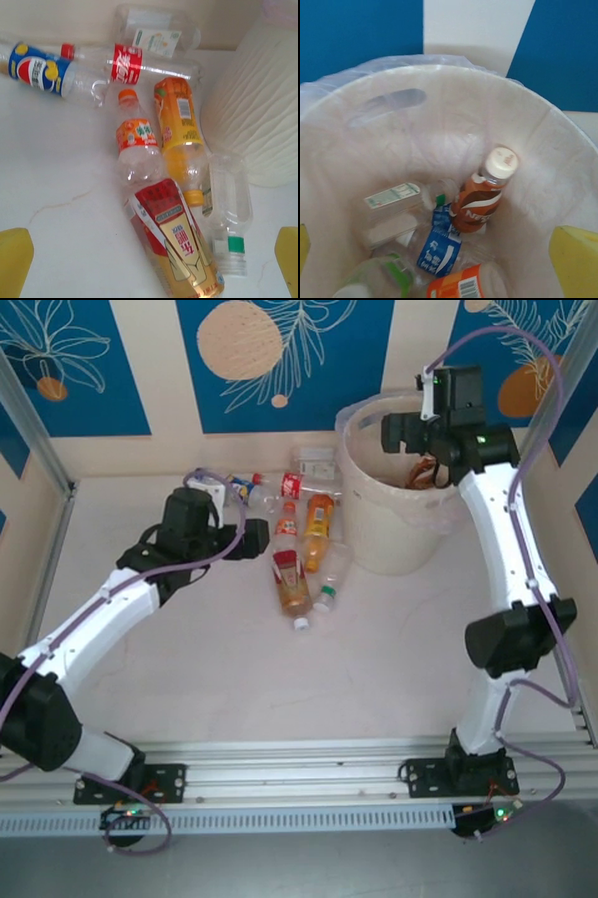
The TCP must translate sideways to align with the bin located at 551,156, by 4.5 inches right.
